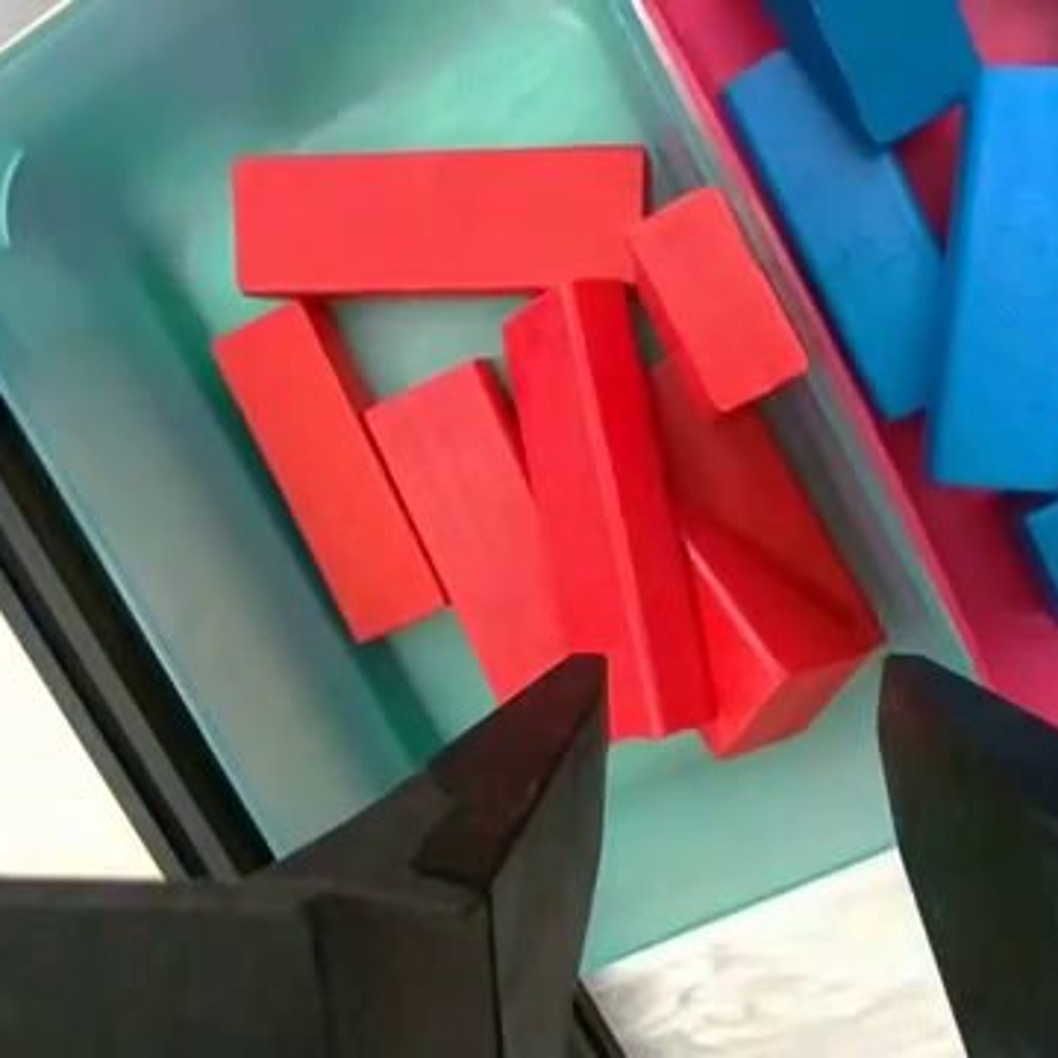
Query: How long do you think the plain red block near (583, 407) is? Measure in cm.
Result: 8.5 cm
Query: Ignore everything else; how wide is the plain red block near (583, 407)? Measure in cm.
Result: 2.5 cm
